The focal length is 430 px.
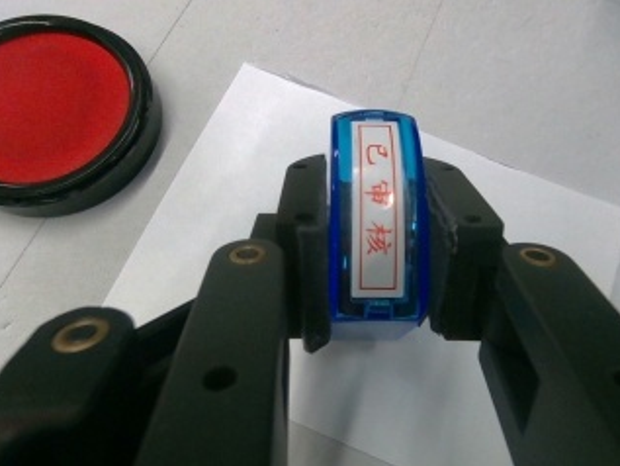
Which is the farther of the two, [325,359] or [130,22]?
[130,22]

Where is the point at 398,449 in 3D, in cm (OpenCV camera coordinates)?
(2.5, 6.2, 12.0)

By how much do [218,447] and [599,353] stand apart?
0.050 metres

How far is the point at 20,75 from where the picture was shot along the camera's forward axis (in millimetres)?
144

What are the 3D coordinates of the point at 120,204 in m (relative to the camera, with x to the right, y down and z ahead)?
(-0.062, -0.009, 0.144)

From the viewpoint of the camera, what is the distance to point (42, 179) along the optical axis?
13.4 centimetres

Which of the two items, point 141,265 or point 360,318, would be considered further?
point 141,265

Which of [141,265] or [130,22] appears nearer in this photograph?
[141,265]

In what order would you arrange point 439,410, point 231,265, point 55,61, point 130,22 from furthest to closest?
point 130,22 > point 55,61 > point 439,410 > point 231,265

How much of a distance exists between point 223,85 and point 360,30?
58mm

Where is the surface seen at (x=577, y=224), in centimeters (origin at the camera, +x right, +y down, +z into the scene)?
(9.3, -0.3, 14.0)

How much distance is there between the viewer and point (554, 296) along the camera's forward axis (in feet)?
0.213

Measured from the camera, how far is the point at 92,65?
5.71 inches

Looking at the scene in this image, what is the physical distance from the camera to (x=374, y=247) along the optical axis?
93 mm

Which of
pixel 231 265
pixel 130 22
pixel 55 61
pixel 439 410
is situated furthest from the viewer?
pixel 130 22

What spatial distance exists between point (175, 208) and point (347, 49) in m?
0.088

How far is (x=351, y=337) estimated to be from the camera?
121mm

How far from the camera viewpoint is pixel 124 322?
0.213 ft

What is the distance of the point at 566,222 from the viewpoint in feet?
0.461

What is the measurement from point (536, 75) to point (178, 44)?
0.452 ft

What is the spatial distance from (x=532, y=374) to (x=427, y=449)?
61 mm

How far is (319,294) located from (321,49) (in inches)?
4.34

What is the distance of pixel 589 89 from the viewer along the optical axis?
0.515ft
